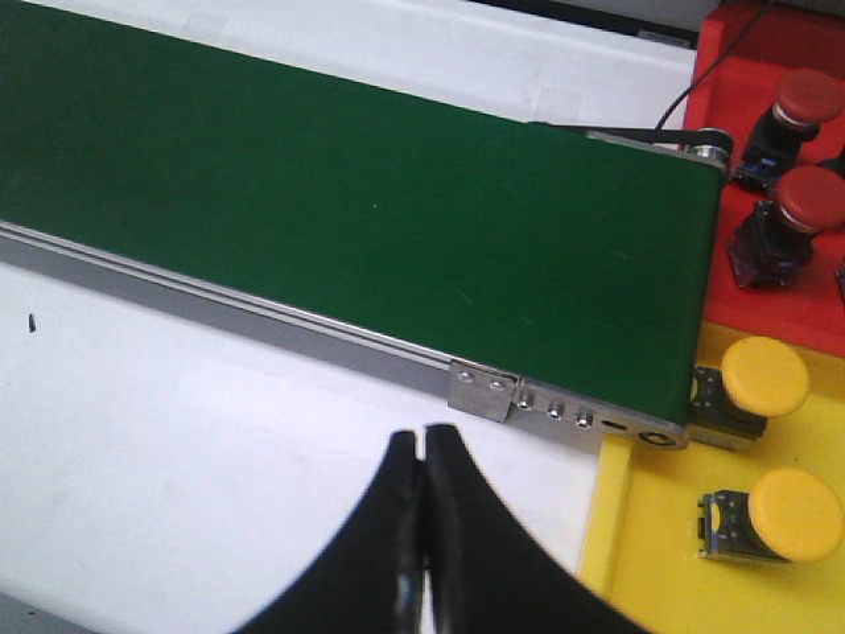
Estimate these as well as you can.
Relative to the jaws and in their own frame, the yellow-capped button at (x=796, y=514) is 151 mm right, 105 mm down and 125 mm forward.
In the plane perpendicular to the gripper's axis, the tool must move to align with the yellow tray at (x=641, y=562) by 109 mm right and 170 mm down.
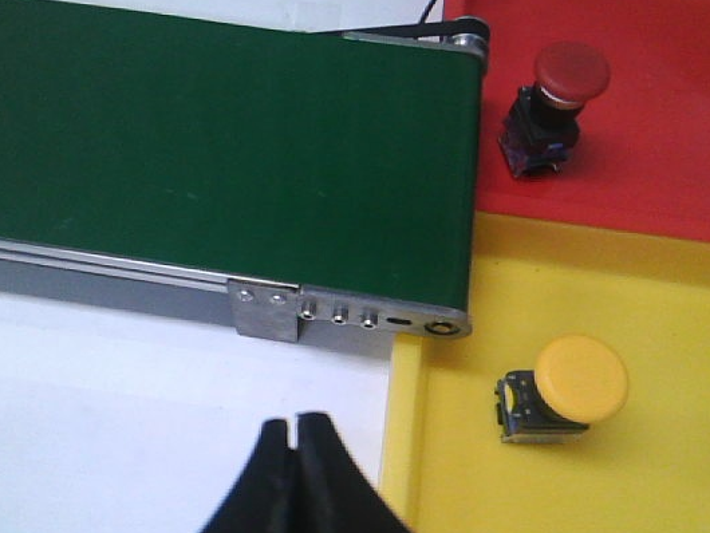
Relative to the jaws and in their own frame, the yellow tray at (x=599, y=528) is 146 mm right, 152 mm down and 166 mm forward.
